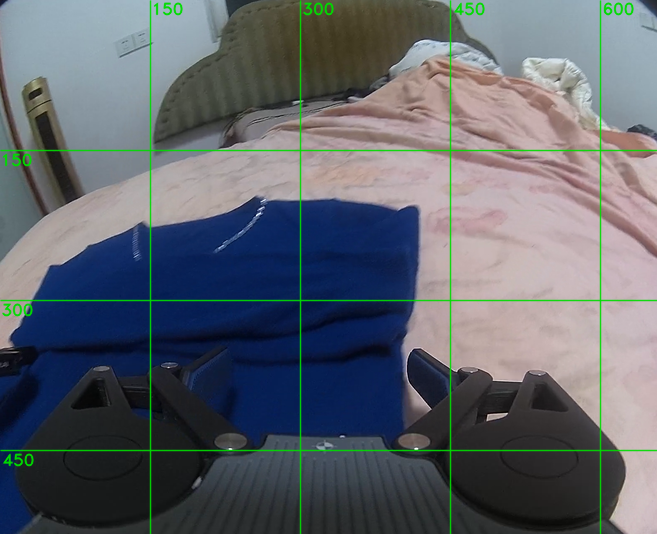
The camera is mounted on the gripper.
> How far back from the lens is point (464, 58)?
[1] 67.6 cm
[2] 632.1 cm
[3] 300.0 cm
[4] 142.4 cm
[1]
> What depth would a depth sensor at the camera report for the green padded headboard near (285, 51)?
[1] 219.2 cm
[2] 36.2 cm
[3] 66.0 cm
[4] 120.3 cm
[4]
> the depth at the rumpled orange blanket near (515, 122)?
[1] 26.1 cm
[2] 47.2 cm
[2]
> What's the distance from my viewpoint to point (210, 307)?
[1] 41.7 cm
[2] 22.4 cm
[2]
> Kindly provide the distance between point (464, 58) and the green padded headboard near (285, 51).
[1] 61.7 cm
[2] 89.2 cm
[2]
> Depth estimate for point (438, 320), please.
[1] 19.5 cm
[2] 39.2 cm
[1]
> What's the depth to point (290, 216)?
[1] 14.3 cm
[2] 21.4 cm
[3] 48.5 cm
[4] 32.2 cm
[4]
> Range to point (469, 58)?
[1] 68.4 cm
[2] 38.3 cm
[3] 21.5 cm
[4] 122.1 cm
[1]
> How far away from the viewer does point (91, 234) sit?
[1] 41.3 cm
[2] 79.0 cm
[1]
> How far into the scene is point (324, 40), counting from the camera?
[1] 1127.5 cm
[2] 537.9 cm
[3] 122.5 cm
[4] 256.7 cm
[3]
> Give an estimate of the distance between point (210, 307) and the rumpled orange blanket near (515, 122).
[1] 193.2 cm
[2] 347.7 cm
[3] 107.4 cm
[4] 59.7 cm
[4]
